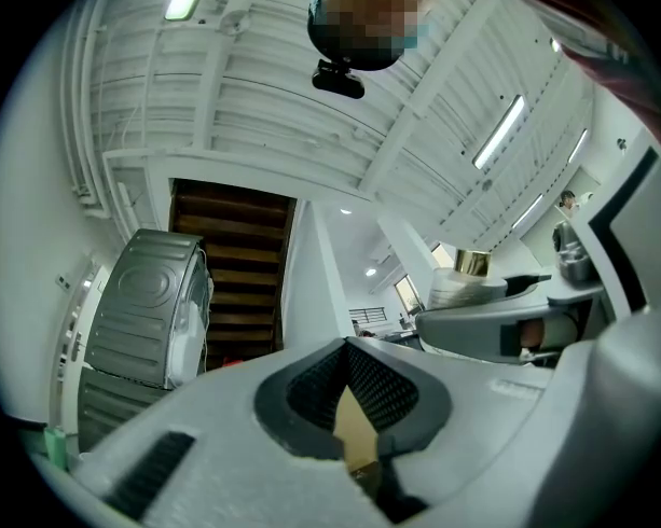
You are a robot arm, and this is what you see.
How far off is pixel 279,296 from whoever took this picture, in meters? 2.08
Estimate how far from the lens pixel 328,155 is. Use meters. 1.51
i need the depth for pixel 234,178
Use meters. 1.25
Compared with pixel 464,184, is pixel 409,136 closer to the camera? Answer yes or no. yes
